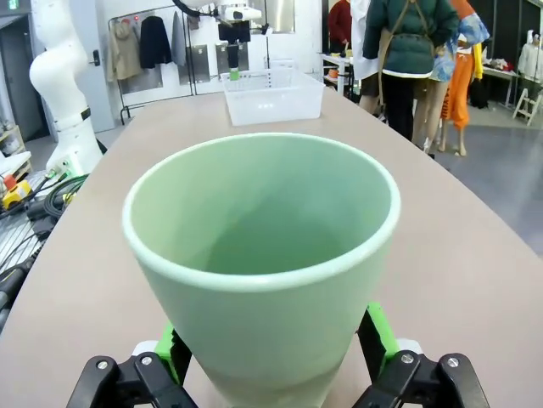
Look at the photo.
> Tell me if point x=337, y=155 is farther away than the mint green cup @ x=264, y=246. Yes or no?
no
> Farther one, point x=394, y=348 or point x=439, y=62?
point x=439, y=62
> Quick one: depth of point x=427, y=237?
31.4 centimetres
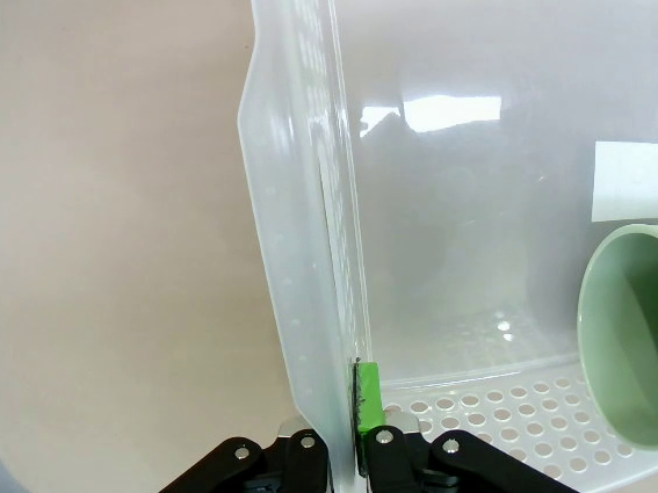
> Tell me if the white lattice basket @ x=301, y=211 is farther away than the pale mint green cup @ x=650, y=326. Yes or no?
no
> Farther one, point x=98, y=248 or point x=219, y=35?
point x=98, y=248
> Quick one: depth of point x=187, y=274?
20.1 centimetres
